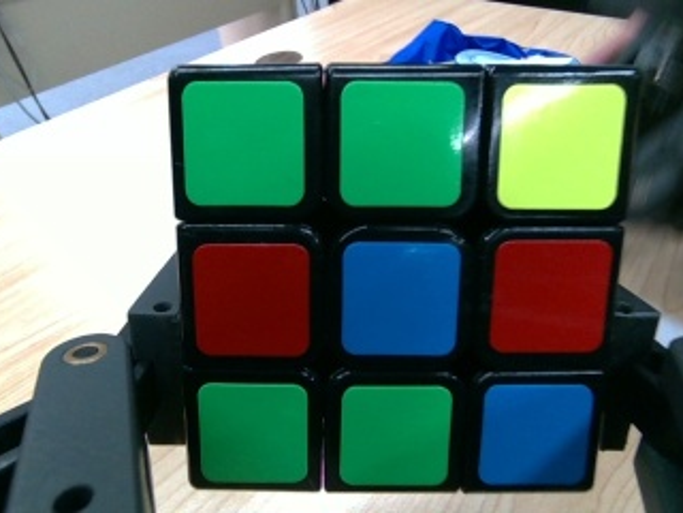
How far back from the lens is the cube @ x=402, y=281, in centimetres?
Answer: Maybe 6.8 centimetres.
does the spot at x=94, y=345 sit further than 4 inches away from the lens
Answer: no
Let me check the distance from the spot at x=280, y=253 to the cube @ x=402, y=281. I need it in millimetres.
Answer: Somewhere around 18 millimetres.
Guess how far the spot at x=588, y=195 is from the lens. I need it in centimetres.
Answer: Looks like 6.6 centimetres.
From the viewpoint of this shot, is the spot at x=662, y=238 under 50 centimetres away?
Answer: yes
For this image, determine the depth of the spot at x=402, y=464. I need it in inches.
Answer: It's 2.9 inches away.
